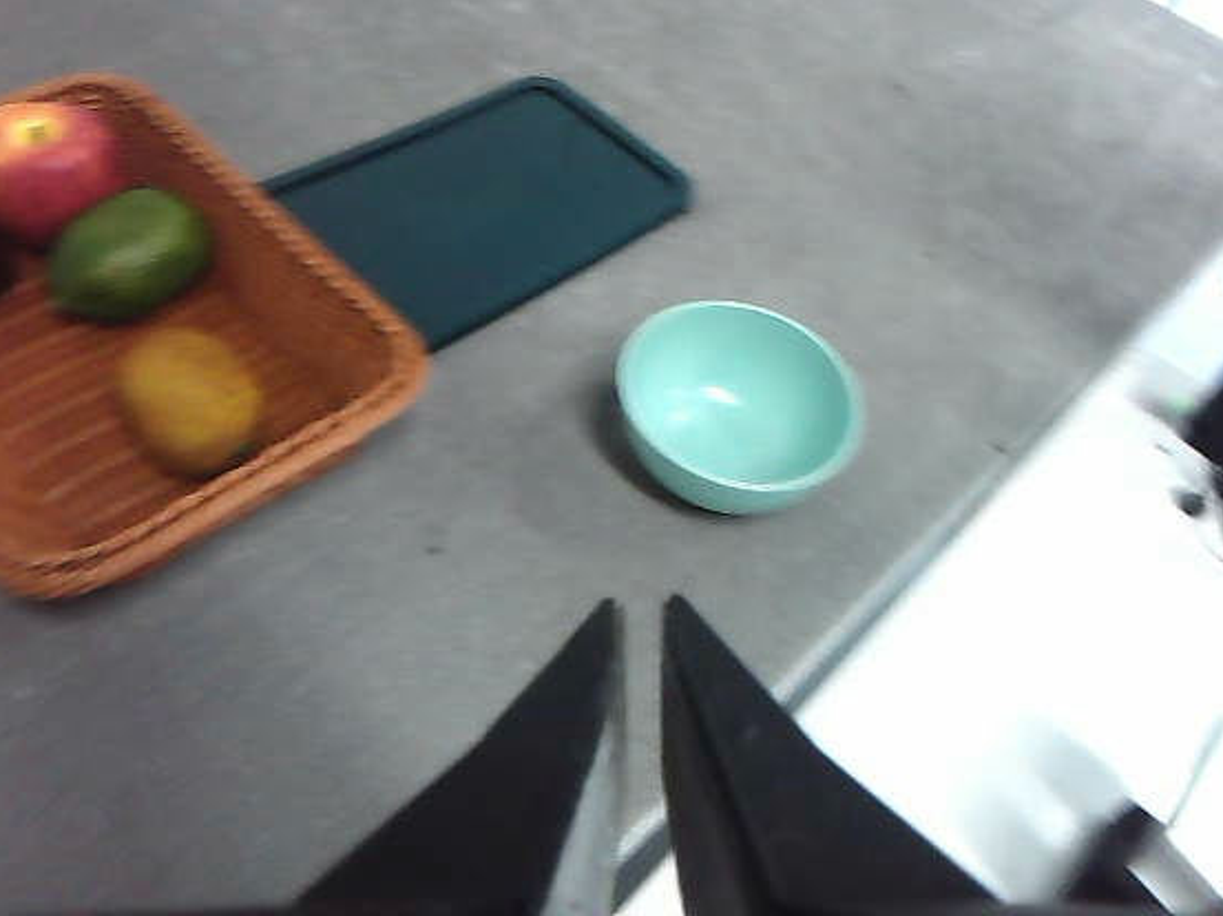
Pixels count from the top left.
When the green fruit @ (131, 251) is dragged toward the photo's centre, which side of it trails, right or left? left
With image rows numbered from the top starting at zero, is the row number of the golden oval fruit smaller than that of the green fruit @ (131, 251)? no
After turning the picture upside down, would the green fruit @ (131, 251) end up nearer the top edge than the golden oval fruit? no
